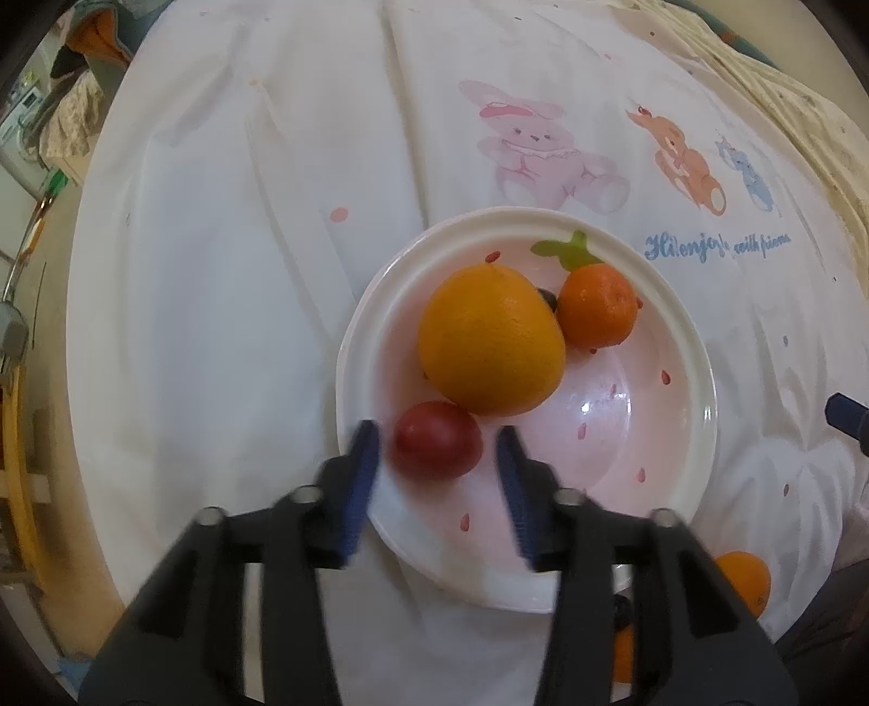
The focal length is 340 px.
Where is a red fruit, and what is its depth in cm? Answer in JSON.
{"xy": [438, 448], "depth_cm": 12.0}
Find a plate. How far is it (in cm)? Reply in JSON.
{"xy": [701, 380], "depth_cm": 14.8}
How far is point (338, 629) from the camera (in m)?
0.102
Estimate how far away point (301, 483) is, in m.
0.122
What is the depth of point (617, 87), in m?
0.246
